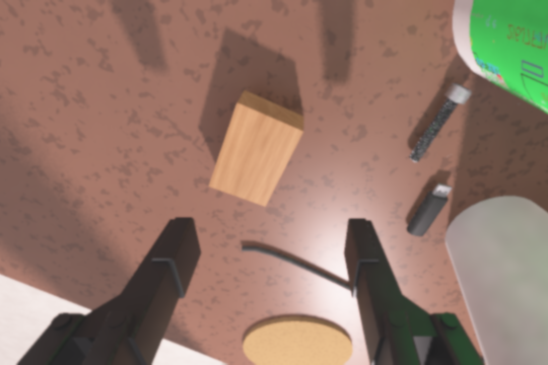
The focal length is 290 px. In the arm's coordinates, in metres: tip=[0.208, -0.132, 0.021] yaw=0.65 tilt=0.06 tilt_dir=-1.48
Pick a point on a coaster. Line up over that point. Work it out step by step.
Coaster: at (297, 343)
Where the gripper would land: (280, 180)
Offset right in the picture: about 0.012 m
Offset up in the picture: about -0.175 m
Picture right, in the arm's axes = (cos(yaw), sin(yaw)) = (cos(0.65), sin(0.65)) = (0.796, 0.605)
Picture up, in the arm's axes = (-sin(yaw), cos(yaw)) = (-0.605, 0.796)
Move = offset right * picture right + offset up * picture up = 0.012 * (0.796, 0.605) + (-0.175) * (-0.605, 0.796) = (0.115, -0.132) m
Goal = tip + move = (0.208, -0.132) + (0.115, -0.132) = (0.323, -0.264) m
Length of the move = sqrt(0.115^2 + (-0.132)^2) = 0.175 m
Lined up to begin with (within 0.02 m)? 0.175 >= 0.02, so no
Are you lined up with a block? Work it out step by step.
Block: at (256, 148)
Where the gripper would land: (280, 180)
Offset right in the picture: about -0.009 m
Offset up in the picture: about 0.029 m
Picture right, in the arm's axes = (cos(yaw), sin(yaw)) = (cos(0.65), sin(0.65)) = (0.796, 0.605)
Picture up, in the arm's axes = (-sin(yaw), cos(yaw)) = (-0.605, 0.796)
Move = offset right * picture right + offset up * picture up = -0.009 * (0.796, 0.605) + 0.029 * (-0.605, 0.796) = (-0.025, 0.018) m
Goal = tip + move = (0.208, -0.132) + (-0.025, 0.018) = (0.183, -0.114) m
Length of the move = sqrt((-0.025)^2 + 0.018^2) = 0.031 m
Lined up (within 0.02 m)? 0.031 >= 0.02, so no
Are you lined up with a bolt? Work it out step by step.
Bolt: at (439, 119)
Where the gripper would land: (280, 180)
Offset right in the picture: about 0.076 m
Offset up in the picture: about 0.042 m
Picture right, in the arm's axes = (cos(yaw), sin(yaw)) = (cos(0.65), sin(0.65)) = (0.796, 0.605)
Picture up, in the arm's axes = (-sin(yaw), cos(yaw)) = (-0.605, 0.796)
Move = offset right * picture right + offset up * picture up = 0.076 * (0.796, 0.605) + 0.042 * (-0.605, 0.796) = (0.035, 0.079) m
Goal = tip + move = (0.208, -0.132) + (0.035, 0.079) = (0.243, -0.053) m
Length of the move = sqrt(0.035^2 + 0.079^2) = 0.086 m
Lined up (within 0.02 m)? 0.086 >= 0.02, so no
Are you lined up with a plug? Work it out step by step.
Plug: at (428, 210)
Where the gripper would land: (280, 180)
Offset right in the picture: about 0.085 m
Offset up in the picture: about -0.012 m
Picture right, in the arm's axes = (cos(yaw), sin(yaw)) = (cos(0.65), sin(0.65)) = (0.796, 0.605)
Picture up, in the arm's axes = (-sin(yaw), cos(yaw)) = (-0.605, 0.796)
Move = offset right * picture right + offset up * picture up = 0.085 * (0.796, 0.605) + (-0.012) * (-0.605, 0.796) = (0.075, 0.042) m
Goal = tip + move = (0.208, -0.132) + (0.075, 0.042) = (0.283, -0.090) m
Length of the move = sqrt(0.075^2 + 0.042^2) = 0.086 m
Lined up (within 0.02 m)? 0.086 >= 0.02, so no
